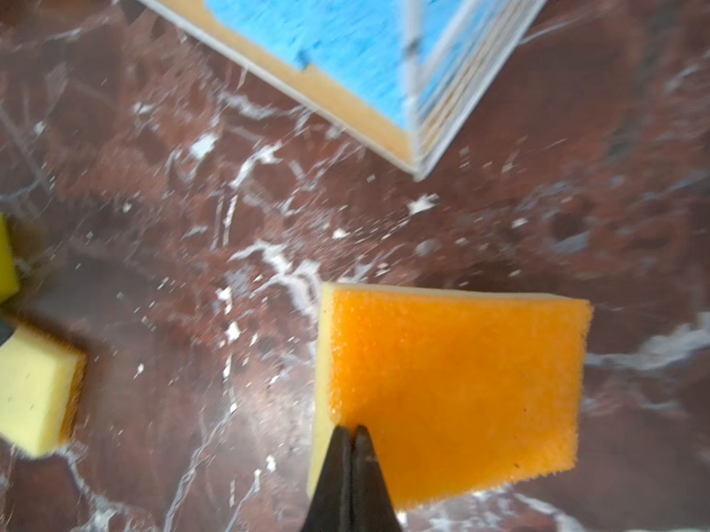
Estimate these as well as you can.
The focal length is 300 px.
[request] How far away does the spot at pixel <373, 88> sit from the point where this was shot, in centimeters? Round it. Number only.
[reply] 15
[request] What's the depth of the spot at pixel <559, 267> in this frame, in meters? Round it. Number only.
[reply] 0.16
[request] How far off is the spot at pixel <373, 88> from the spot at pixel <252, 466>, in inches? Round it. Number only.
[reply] 9
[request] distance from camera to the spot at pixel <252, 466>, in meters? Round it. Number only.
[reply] 0.19
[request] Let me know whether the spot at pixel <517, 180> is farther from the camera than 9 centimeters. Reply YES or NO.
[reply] YES
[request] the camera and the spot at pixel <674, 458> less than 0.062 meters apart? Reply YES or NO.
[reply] NO
